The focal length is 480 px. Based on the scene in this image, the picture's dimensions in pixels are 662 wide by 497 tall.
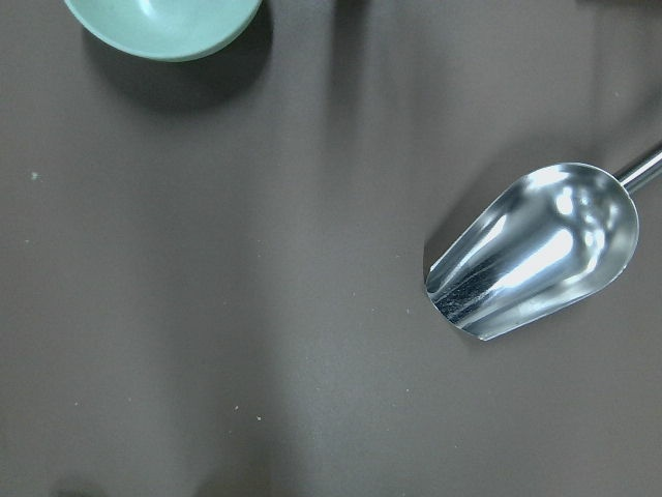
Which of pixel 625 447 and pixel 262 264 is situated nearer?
pixel 262 264

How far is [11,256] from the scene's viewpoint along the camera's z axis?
1.175 feet

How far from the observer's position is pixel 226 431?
0.38m

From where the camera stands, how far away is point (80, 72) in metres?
0.35

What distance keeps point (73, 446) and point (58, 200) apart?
19.2cm

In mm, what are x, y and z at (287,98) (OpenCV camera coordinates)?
(-33, -109, 354)

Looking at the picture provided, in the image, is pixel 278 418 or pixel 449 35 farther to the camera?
pixel 278 418

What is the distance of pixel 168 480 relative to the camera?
1.245ft

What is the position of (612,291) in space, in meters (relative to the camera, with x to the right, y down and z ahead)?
(0.220, 0.035, 0.375)

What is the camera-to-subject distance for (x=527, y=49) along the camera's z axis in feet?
1.17

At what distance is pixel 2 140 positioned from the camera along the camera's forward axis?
350 millimetres

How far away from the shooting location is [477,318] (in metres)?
0.36

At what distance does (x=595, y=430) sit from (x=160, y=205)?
387 millimetres

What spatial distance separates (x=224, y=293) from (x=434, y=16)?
0.26 metres

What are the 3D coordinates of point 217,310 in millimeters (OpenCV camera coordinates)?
(-88, 48, 367)

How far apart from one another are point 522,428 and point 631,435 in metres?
0.09

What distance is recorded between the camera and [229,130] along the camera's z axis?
0.35 metres

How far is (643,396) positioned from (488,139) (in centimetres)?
24.3

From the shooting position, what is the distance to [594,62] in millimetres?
358

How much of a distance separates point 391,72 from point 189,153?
0.16 metres

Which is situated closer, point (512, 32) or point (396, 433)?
point (512, 32)
